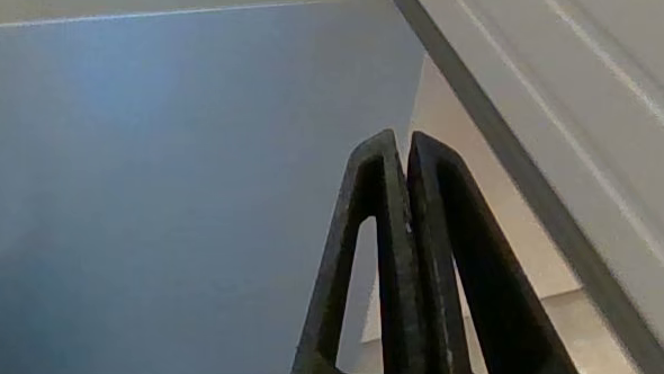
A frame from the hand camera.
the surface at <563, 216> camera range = 0.424 m.
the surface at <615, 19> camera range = 0.377 m.
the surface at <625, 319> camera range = 0.384 m.
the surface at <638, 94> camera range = 0.366 m.
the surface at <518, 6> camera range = 0.455 m.
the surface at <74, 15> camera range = 0.555 m.
